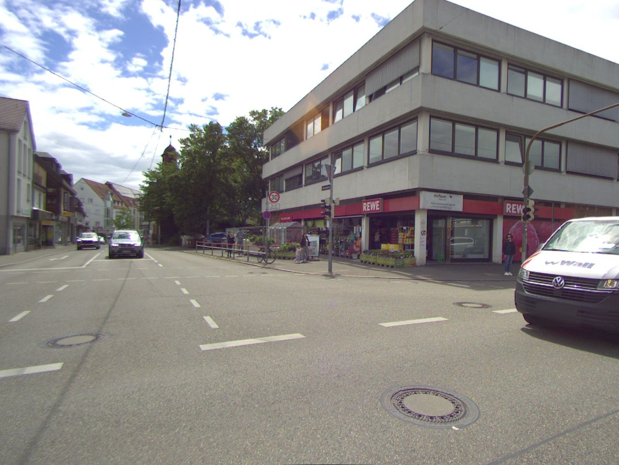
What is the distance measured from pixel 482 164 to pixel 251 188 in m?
33.0

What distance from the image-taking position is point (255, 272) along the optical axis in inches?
574

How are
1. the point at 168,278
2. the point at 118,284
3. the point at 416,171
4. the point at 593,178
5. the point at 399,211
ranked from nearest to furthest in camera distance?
the point at 118,284
the point at 168,278
the point at 416,171
the point at 399,211
the point at 593,178

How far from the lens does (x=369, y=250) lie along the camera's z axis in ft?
65.3

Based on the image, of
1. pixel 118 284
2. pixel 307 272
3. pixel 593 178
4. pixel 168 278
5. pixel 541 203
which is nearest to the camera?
pixel 118 284

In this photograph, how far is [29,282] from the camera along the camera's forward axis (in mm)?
10854

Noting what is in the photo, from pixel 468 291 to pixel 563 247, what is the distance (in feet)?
13.6

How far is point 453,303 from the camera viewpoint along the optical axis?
8.38 meters

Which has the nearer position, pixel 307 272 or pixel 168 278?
pixel 168 278

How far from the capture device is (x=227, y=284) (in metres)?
11.2

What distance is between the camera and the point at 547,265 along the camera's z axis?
6.15 m

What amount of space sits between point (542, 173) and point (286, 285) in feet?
57.5

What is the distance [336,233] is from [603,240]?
1923 cm

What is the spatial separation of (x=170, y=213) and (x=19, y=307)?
5058 cm

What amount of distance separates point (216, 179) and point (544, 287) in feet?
136

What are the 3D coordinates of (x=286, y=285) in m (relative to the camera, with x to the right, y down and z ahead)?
(-0.63, 1.46, 10.90)

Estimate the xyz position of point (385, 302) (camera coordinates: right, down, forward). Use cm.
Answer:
(171, 150, 837)

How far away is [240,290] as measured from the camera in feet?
32.9

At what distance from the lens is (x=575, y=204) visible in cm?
2301

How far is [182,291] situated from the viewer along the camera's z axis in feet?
31.3

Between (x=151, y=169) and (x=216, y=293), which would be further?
(x=151, y=169)

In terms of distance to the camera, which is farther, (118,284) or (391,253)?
(391,253)

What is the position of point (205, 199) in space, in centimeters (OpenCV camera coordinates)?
(-1195, -368, 4470)
